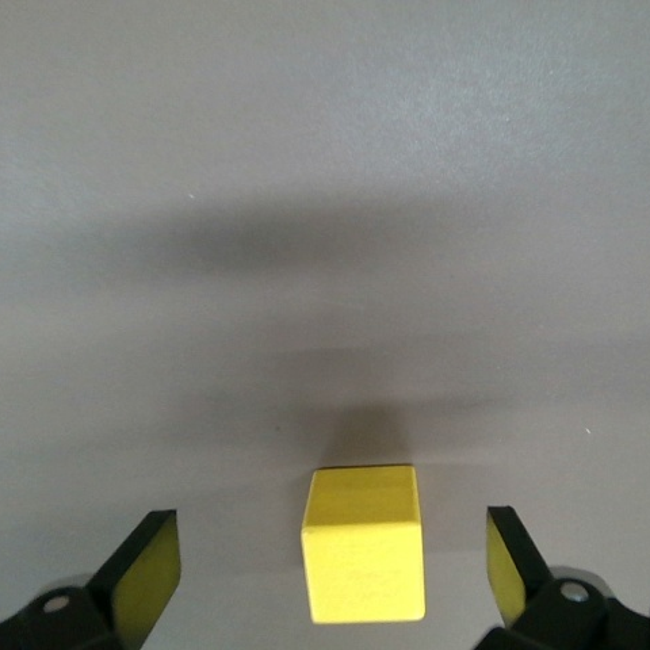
Measure the width of the yellow block @ (362,517) from the image. Round it.
Answer:
About 0.05 m.
Could you estimate how far the yellow block @ (362,517) is from the camera? Round it.
Answer:
About 0.22 m.
